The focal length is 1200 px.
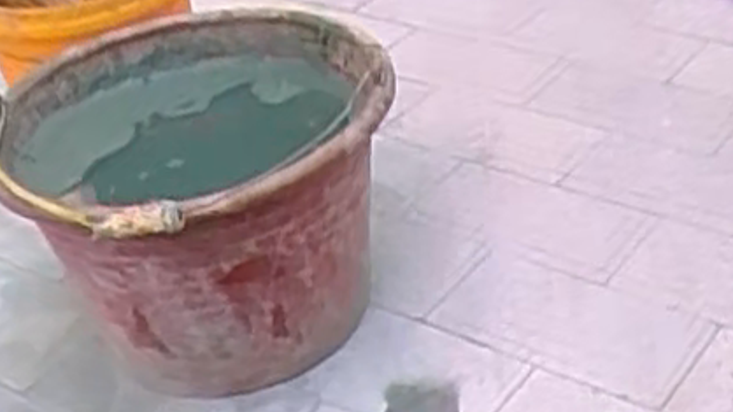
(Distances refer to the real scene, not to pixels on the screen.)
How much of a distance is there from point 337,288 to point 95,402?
0.199m

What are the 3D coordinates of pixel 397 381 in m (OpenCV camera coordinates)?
(0.023, 0.129, 0.891)

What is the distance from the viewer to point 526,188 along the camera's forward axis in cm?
108.6

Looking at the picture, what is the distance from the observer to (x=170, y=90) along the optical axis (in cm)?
99.4

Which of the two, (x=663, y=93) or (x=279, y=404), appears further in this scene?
(x=663, y=93)

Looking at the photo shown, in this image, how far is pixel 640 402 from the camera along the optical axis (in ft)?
2.713

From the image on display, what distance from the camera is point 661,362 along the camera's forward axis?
855mm

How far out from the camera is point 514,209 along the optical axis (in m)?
1.061

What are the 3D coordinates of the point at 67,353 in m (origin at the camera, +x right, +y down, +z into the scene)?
(-0.233, 0.116, 0.993)

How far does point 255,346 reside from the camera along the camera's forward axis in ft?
2.861

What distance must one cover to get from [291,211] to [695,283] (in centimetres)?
33.4

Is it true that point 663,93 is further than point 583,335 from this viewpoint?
Yes

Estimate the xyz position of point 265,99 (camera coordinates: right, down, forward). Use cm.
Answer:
(-8.0, -8.6, 98.0)

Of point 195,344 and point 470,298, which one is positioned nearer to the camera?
point 195,344

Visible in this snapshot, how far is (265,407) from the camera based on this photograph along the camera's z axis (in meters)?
0.886

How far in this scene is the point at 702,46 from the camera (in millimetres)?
1292

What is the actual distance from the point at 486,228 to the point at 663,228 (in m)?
0.155

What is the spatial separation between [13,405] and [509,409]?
14.75 inches

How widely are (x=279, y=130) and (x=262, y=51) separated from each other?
81 mm

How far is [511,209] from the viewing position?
3.476ft

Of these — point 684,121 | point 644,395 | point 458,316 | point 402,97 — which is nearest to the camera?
point 644,395

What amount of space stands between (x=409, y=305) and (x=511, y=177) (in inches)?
7.83

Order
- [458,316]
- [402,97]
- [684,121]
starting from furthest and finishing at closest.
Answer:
[402,97]
[684,121]
[458,316]
